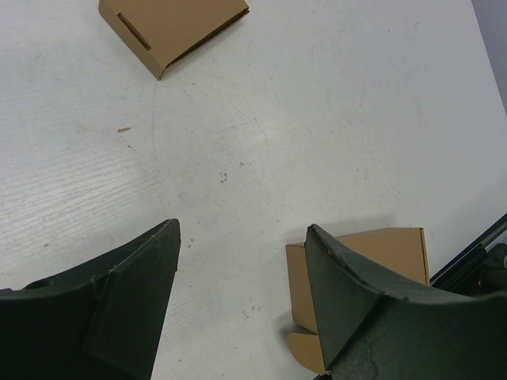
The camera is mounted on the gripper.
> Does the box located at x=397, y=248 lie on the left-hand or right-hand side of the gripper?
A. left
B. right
B
